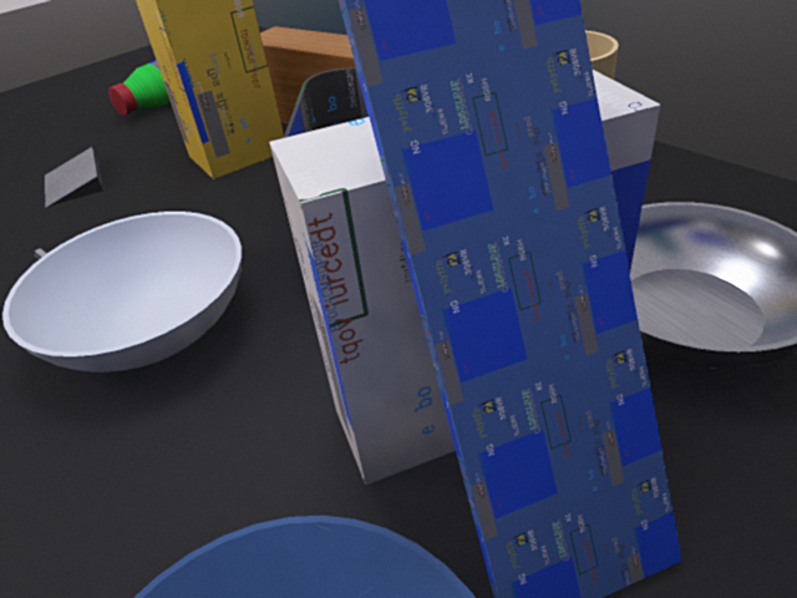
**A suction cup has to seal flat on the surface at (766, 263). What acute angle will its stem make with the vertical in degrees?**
46

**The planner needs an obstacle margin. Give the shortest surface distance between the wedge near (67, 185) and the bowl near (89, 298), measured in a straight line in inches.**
5.9

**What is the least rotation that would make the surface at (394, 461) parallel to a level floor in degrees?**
90

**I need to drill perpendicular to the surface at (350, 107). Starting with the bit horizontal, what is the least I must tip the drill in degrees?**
0

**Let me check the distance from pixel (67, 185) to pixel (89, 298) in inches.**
7.8

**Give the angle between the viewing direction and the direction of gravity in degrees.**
50

